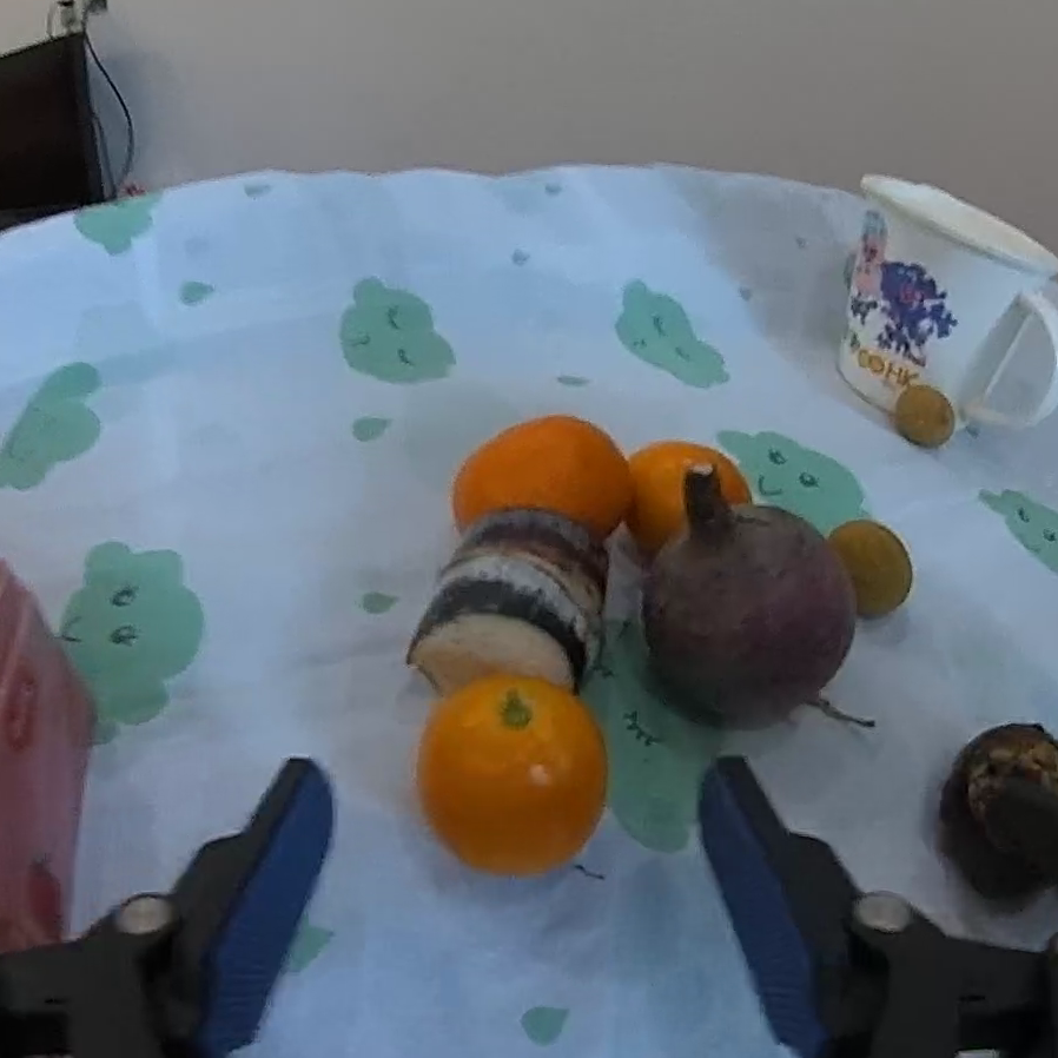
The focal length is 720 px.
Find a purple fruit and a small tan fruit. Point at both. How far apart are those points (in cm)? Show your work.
Purple fruit: pixel (747, 608), depth ≈ 14.3 cm
Small tan fruit: pixel (924, 417), depth ≈ 26.2 cm
Offset in the image plane ≈ 14.5 cm
Depth offset = 26.2 - 14.3 = 11.9 cm
Distance = sqrt(offset in the image plane^2 + depth offset^2) = sqrt(14.5^2 + 11.9^2) = 18.8 cm
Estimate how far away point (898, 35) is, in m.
0.77
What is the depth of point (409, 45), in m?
1.01
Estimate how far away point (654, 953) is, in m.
0.13
